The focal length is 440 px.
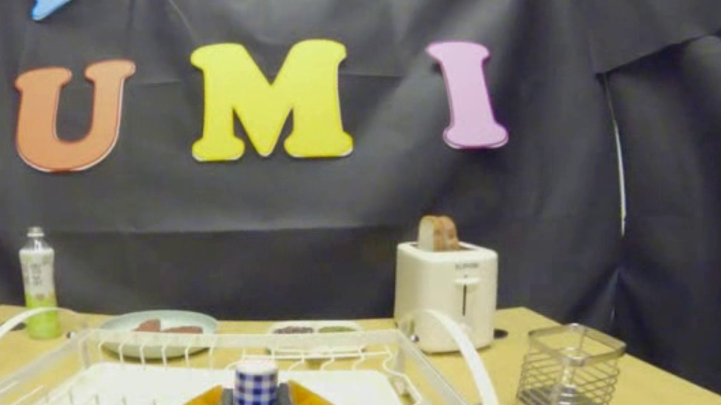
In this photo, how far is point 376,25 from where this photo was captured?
100.0 centimetres

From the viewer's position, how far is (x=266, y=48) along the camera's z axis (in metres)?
0.94

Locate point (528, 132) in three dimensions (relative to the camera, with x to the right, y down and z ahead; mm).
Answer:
(434, -200, 1050)

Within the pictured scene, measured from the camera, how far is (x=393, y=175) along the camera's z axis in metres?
0.97

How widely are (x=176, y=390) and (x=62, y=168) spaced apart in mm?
706

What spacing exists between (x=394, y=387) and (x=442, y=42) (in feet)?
2.97

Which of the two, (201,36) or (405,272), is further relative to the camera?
(201,36)

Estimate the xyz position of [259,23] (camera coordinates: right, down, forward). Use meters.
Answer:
(-0.215, -0.486, 0.938)

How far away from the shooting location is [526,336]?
0.68 meters

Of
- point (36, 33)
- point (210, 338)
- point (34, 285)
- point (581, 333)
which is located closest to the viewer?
point (581, 333)

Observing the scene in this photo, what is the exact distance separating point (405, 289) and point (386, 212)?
275 millimetres

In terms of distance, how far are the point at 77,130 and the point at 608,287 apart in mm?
1394

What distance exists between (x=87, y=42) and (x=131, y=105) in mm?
240

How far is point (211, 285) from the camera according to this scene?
881 mm

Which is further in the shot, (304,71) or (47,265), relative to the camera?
(304,71)

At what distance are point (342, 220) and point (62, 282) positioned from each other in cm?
65.9

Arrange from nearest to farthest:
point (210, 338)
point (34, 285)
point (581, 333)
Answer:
point (581, 333) → point (210, 338) → point (34, 285)

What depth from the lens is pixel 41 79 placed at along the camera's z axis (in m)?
0.81

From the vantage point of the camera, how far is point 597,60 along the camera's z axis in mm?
1050

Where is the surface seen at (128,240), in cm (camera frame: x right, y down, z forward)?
(-49.3, 9.3, 84.9)

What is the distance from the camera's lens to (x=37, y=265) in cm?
55.0

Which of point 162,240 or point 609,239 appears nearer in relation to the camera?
point 162,240

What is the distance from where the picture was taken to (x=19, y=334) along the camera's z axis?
55.7 cm
